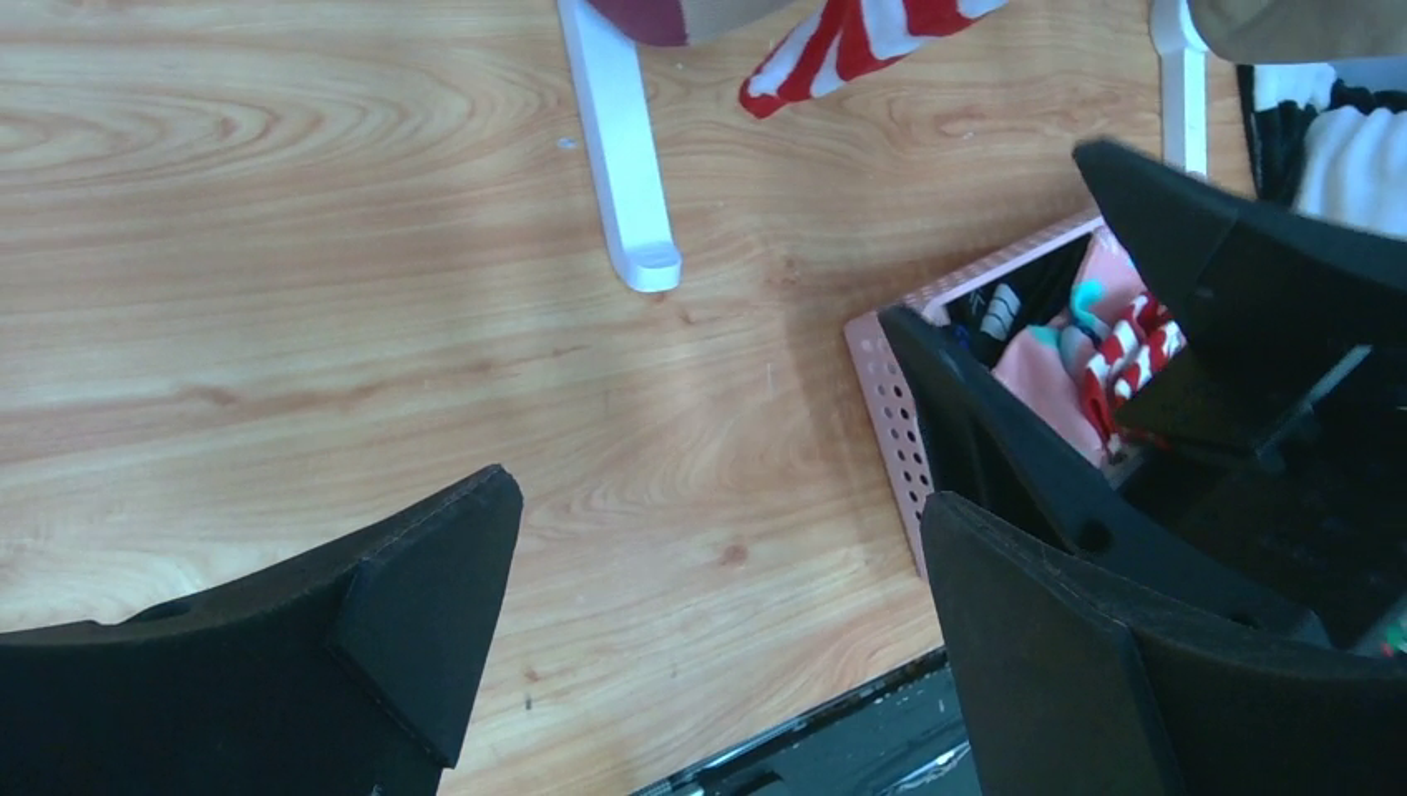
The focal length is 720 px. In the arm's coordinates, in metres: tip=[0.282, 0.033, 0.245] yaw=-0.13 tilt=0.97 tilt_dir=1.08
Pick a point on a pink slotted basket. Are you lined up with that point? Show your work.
Pink slotted basket: at (886, 407)
Going straight down, the gripper lands at: (503, 443)
Error right in the picture ≈ 0.229 m
Error up in the picture ≈ 0.023 m
Picture right, in the arm's axes = (cos(yaw), sin(yaw)) = (cos(-0.13), sin(-0.13)) = (0.992, -0.130)
Picture up, in the arm's axes = (-sin(yaw), cos(yaw)) = (0.130, 0.992)
Move = error right × picture right + error up × picture up = 0.229 × (0.992, -0.130) + 0.023 × (0.130, 0.992) = (0.230, -0.007) m
Goal = tip + move = (0.282, 0.033) + (0.230, -0.007) = (0.512, 0.026) m
Length of the move = √(0.230² + (-0.007)²) = 0.230 m
Lined up (within 0.02 m)? 0.230 ≥ 0.02, so no
